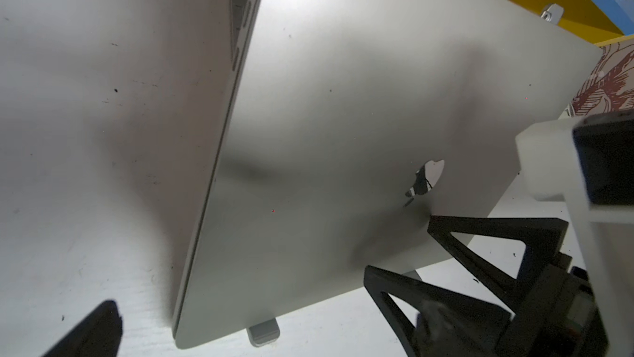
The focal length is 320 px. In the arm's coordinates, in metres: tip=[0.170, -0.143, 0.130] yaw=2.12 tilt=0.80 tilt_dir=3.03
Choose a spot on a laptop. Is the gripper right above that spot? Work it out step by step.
Laptop: pixel (396, 70)
Where the gripper would land: (198, 268)
Error right in the image ~ 0.066 m
Error up in the image ~ 0.083 m
Image right, in the arm's axes = (cos(yaw), sin(yaw)) = (cos(2.12), sin(2.12)) = (-0.522, 0.853)
Image up, in the arm's axes = (-sin(yaw), cos(yaw)) = (-0.853, -0.522)
Move = error right * image right + error up * image up = 0.066 * (-0.522, 0.853) + 0.083 * (-0.853, -0.522) = (-0.105, 0.013) m
New position = tip + move = (0.170, -0.143) + (-0.105, 0.013) = (0.065, -0.130) m
Length of the move = sqrt((-0.105)**2 + 0.013**2) = 0.106 m
Lined up (within 0.02 m)? 0.106 >= 0.02, so no
